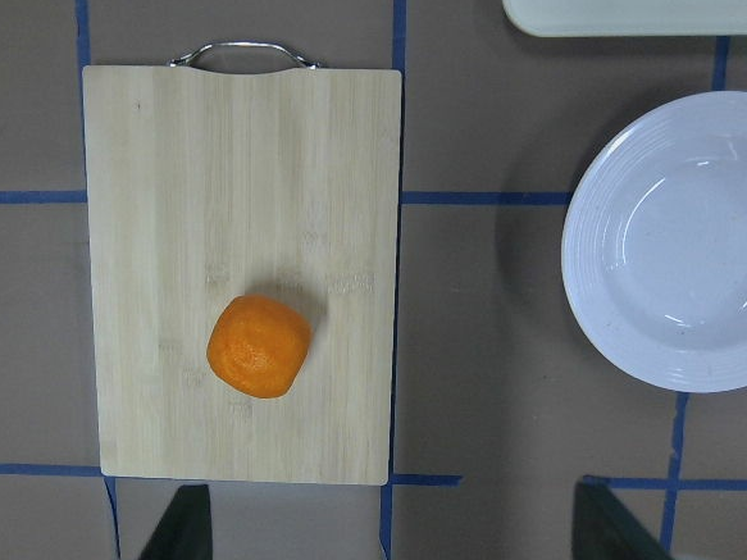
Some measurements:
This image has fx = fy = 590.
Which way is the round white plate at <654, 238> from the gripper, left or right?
Right

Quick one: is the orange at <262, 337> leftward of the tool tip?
Yes

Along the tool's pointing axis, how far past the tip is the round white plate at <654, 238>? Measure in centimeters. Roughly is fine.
31cm

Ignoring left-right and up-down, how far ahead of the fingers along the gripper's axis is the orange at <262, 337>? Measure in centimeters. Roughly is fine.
25cm

